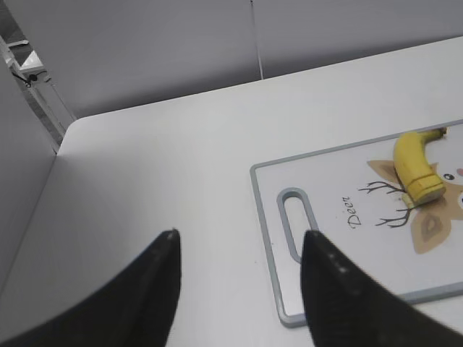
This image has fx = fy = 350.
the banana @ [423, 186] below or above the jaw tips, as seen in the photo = above
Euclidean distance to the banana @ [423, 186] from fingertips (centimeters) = 35.7
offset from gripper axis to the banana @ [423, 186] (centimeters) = 21.1 right; 9.4 down
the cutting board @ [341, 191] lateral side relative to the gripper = right
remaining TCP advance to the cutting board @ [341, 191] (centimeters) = 31.4
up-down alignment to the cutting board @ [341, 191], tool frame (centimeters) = 12.2 down
